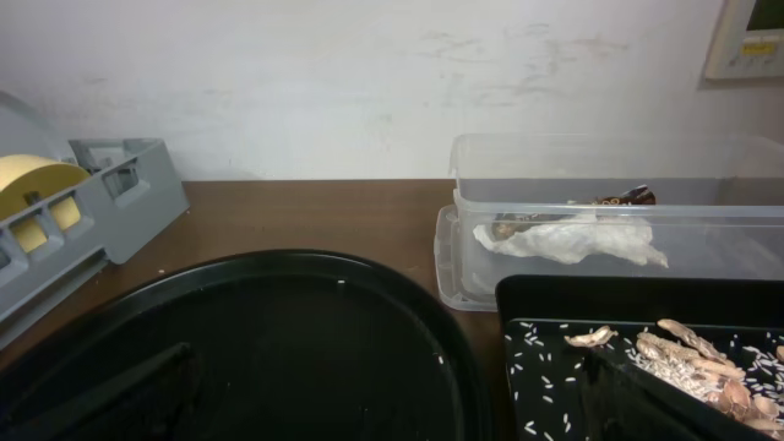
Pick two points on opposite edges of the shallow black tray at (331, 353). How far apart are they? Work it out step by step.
Actual span ≈ 34.8 cm
Edge pixels: (41, 345), (467, 346)
Span in pixels = √((467 - 41)² + (346 - 345)²) = 426 px
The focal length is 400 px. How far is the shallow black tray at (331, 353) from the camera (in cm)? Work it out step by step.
Distance = focal length · actual span / span in pixels = 400 · 34.8 / 426 = 32.7 cm
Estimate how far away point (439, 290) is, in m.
0.380
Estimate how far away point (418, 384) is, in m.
0.290
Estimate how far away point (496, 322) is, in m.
0.343
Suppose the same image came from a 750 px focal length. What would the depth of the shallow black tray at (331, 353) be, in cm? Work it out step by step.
Distance = focal length · actual span / span in pixels = 750 · 34.8 / 426 = 61.3 cm
